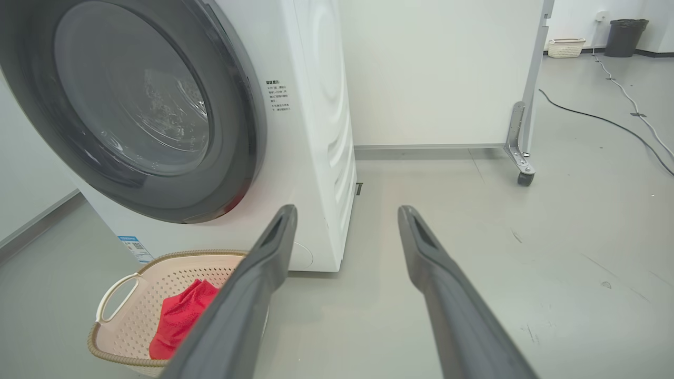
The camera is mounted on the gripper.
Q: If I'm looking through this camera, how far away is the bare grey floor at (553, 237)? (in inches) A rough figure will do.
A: Roughly 25 in.
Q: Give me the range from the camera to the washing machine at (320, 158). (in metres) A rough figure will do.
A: Roughly 0.47 m.
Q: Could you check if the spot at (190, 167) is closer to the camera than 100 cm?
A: Yep.
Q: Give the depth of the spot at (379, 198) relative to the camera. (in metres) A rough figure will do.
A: Roughly 0.87 m.
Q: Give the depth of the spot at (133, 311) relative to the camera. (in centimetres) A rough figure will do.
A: Roughly 49 cm.
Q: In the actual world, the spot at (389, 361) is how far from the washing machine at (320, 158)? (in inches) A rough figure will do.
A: Roughly 15 in.
